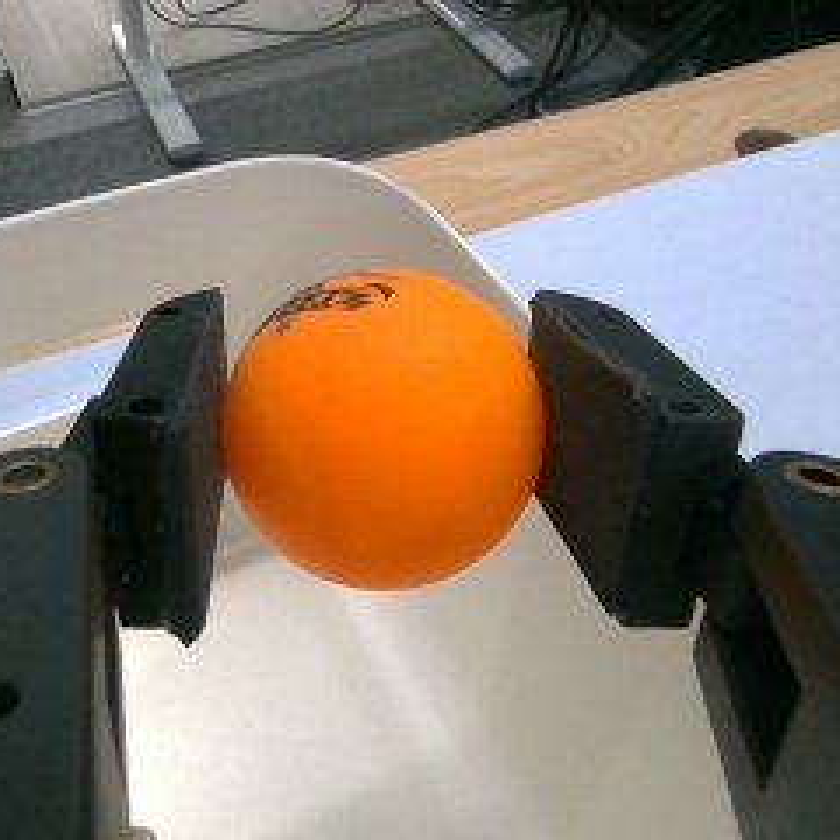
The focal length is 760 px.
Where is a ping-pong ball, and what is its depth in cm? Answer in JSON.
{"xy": [383, 411], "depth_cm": 9.3}
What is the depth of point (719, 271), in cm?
36.9
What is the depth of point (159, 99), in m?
1.519
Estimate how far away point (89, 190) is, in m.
1.403
